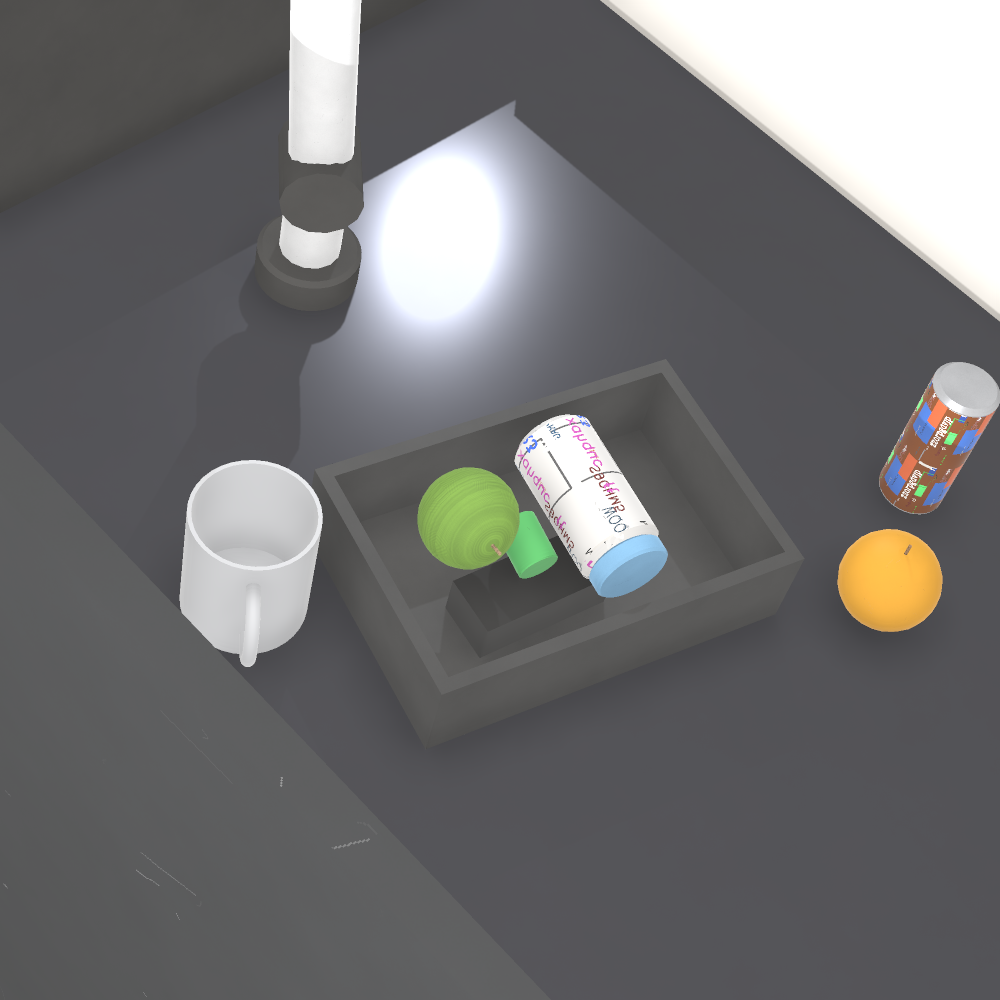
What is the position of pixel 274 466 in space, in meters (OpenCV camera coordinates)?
(-0.156, -0.023, 1.379)

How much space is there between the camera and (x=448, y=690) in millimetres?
1335

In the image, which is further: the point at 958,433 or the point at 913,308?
the point at 913,308

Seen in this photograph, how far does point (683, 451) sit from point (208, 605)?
0.40 m

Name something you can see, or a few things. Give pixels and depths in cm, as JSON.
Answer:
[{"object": "cylinder", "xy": [531, 547], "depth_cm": 142.1}, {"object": "jar", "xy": [590, 505], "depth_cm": 141.7}]

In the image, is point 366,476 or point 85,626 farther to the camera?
point 366,476

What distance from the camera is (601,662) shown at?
4.663 feet

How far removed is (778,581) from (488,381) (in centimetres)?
29.6

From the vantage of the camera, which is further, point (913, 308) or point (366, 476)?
point (913, 308)

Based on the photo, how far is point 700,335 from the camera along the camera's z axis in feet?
5.47

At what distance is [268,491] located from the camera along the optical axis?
1402 millimetres

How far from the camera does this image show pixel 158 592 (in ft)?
2.44

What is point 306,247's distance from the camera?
1569 millimetres

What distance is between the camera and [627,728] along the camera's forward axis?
1430 mm

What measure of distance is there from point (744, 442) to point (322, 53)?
0.46 m

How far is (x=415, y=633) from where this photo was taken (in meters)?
1.36

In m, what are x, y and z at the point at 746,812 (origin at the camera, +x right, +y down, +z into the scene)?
(0.174, 0.220, 1.406)

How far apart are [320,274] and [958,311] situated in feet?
1.84
